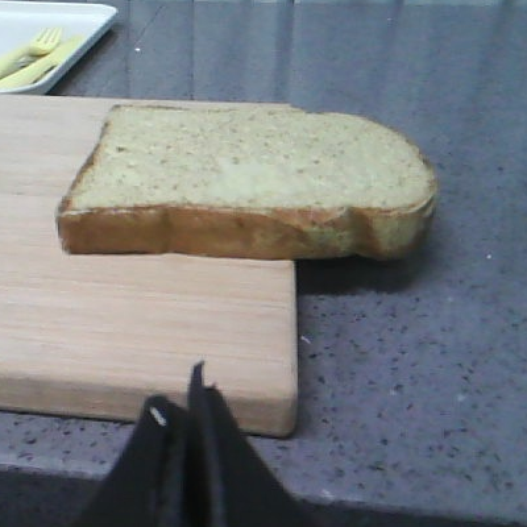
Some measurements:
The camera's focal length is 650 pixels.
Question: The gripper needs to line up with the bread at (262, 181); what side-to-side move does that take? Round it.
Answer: right 3 cm

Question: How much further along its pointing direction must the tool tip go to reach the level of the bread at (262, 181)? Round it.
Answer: around 15 cm

